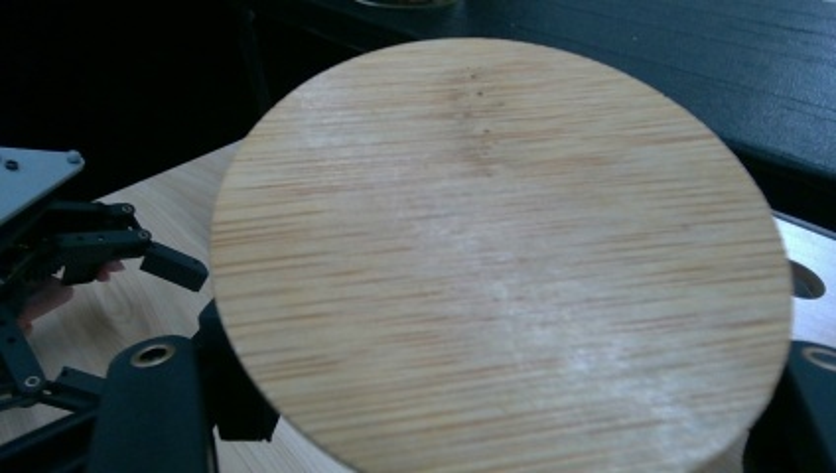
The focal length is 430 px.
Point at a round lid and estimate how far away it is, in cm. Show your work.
Position in the image: (503, 267)
Edge pixels: (211, 256), (785, 256)
Span in the image = 785 - 211 = 574 px
True span ≈ 9.0 cm
Depth = focal length × true span / span in the image = 430 × 9.0 / 574 = 6.7 cm
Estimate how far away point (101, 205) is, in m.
0.265
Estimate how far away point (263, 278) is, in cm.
6.3
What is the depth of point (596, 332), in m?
0.060
